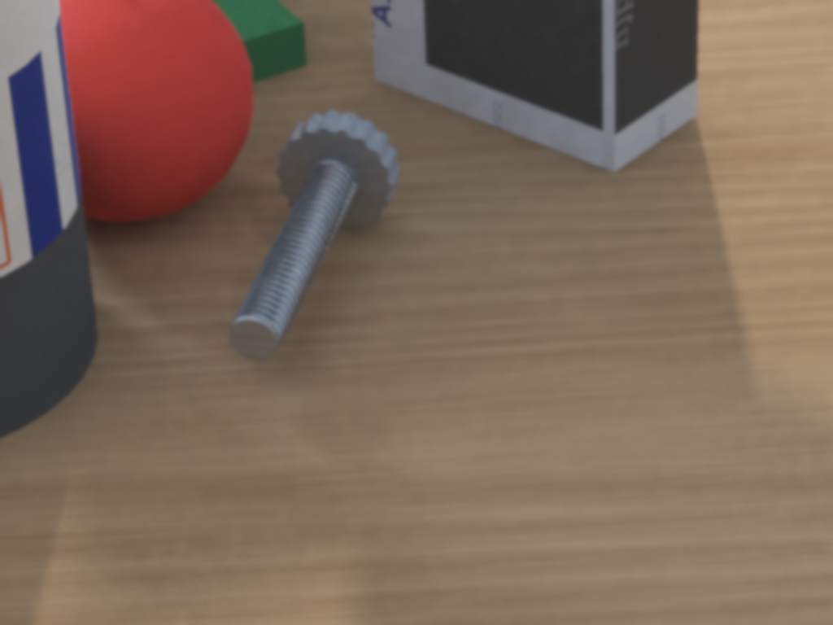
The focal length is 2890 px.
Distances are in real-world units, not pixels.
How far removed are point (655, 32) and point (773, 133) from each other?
0.045 metres

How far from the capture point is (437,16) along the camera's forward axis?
73.1 centimetres

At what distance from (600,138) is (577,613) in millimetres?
171

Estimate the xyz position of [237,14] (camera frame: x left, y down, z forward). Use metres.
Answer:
(0.048, -0.079, 0.765)

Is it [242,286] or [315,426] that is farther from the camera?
[242,286]

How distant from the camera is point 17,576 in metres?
0.593

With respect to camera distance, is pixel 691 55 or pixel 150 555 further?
pixel 691 55

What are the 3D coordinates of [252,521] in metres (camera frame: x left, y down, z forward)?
(0.034, 0.044, 0.605)

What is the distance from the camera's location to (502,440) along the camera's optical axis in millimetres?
625

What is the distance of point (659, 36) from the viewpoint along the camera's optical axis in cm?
70.9

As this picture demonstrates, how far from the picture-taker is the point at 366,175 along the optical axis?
68.7 centimetres

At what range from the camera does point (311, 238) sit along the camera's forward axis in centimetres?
66.2

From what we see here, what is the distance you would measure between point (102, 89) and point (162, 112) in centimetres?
1.5

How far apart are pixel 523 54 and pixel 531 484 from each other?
0.145m

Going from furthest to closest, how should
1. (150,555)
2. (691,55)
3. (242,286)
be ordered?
(691,55) > (242,286) > (150,555)

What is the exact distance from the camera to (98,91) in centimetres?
66.8

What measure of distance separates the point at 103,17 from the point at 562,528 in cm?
17.1

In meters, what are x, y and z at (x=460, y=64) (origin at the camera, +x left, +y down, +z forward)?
(-0.011, -0.063, 0.734)

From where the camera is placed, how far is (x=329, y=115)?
0.687m

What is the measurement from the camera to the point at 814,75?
2.470ft

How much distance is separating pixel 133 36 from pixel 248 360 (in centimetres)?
8.2

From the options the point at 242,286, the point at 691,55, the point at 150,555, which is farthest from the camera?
the point at 691,55
